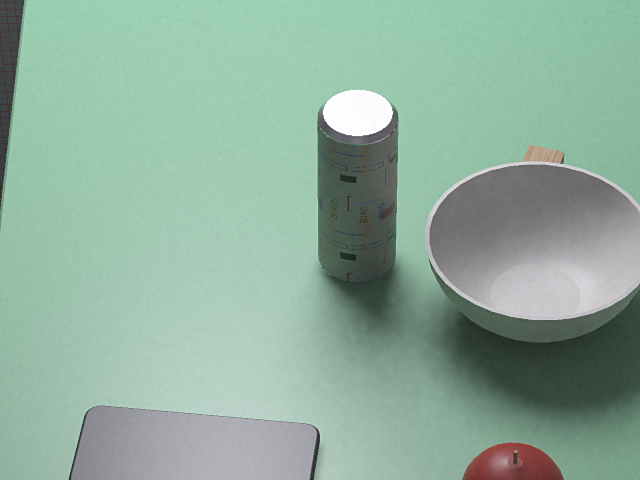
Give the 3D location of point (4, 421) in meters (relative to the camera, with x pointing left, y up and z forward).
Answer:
(0.204, -0.117, 1.761)

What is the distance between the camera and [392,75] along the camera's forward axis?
6.590 ft

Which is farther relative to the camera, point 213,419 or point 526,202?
point 526,202

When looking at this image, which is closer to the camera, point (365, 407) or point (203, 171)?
point (365, 407)

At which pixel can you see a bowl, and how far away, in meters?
(536,249), 1.865 meters

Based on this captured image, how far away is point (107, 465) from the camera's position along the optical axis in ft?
5.651

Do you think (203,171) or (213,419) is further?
(203,171)

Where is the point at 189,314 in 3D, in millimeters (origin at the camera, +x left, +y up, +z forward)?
(88, -50, 1831)

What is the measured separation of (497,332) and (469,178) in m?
0.122

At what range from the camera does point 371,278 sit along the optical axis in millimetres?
1845

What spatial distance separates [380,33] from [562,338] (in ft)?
1.199

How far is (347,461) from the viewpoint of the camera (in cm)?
173.5

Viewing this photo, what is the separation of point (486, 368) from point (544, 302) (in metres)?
0.071

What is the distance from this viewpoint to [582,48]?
2030 mm

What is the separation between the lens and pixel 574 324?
1754mm

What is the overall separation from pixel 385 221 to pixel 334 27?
0.910 feet

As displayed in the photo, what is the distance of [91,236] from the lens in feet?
6.188

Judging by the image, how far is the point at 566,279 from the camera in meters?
1.847
